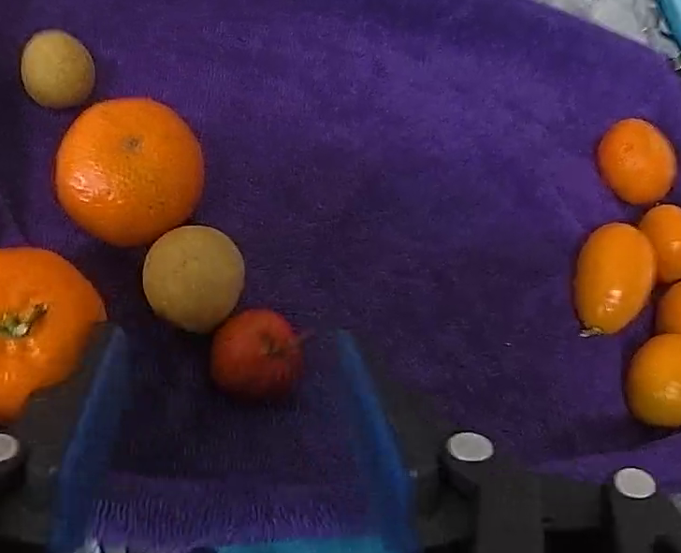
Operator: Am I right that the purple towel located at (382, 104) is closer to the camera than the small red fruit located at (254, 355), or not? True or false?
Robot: False
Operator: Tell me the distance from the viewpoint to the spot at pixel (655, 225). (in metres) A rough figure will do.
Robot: 0.22 m
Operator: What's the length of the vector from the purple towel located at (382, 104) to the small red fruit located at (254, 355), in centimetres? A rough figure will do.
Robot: 12 cm
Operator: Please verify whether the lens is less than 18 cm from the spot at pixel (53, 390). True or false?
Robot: True
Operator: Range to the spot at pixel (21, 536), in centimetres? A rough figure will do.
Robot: 6 cm
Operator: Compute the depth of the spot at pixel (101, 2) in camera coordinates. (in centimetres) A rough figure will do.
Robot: 18 cm
